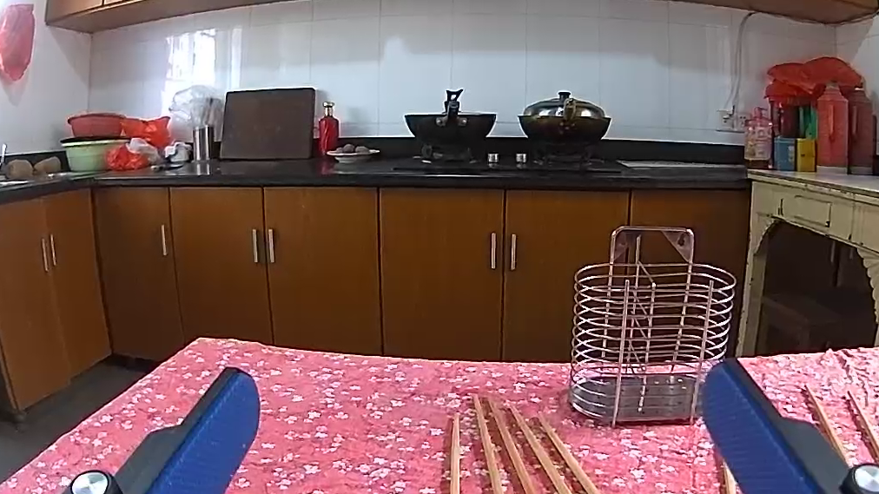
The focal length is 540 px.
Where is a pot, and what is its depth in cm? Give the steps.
Position in the image: (563, 119)
Opposite edges: (518, 118), (609, 118)
Size in the image = 609 - 518 = 91 px
True size ~ 30.7 cm
Depth = focal length * true size / size in the image = 540 * 30.7 / 91 = 182.2 cm
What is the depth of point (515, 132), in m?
2.108
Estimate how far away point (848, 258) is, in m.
1.532
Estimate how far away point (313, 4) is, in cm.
206.6
